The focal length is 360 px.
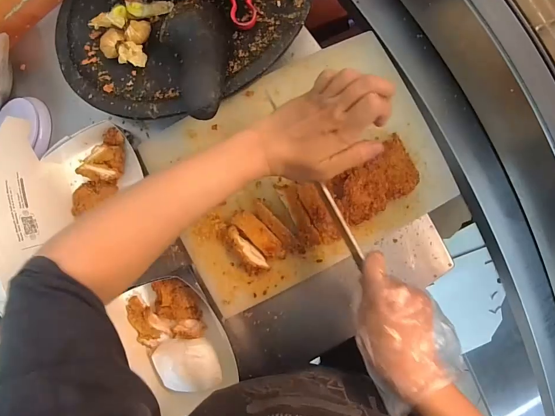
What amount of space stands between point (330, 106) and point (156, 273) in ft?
1.011

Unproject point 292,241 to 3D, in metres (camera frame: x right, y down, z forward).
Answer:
(0.018, 0.039, 0.424)

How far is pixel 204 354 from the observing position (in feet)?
1.354

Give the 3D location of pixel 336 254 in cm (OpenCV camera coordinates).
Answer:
(7.2, 5.6, 43.1)

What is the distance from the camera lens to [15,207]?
332 mm

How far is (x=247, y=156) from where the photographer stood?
30.6 centimetres

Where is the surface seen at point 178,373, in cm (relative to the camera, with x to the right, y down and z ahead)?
(-12.8, 20.9, 41.0)

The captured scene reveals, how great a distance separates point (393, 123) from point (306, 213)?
6.27 inches

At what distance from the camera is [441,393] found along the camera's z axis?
0.890 feet

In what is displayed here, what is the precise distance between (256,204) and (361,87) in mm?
203

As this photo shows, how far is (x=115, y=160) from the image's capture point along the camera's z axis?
1.408 ft

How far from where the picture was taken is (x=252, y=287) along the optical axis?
1.422 ft

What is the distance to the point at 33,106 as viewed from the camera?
16.93 inches

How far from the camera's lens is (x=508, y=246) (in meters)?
0.441

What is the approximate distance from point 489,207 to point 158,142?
0.460 meters

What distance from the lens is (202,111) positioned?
0.359m

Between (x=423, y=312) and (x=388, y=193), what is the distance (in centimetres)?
15.6
